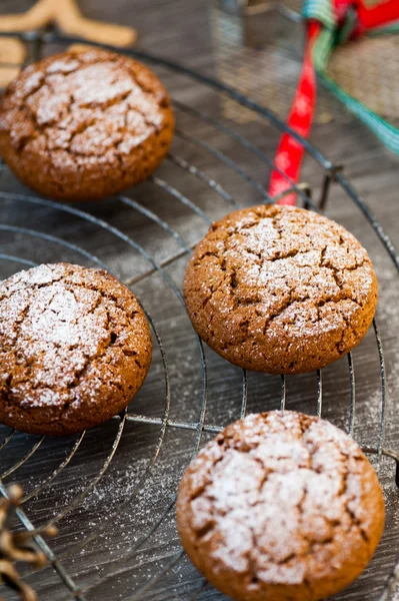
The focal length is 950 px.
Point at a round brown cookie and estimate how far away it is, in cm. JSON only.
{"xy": [280, 288], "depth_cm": 29.3}
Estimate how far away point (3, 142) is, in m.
0.344
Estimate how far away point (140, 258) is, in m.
0.356
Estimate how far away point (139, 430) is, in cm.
31.2
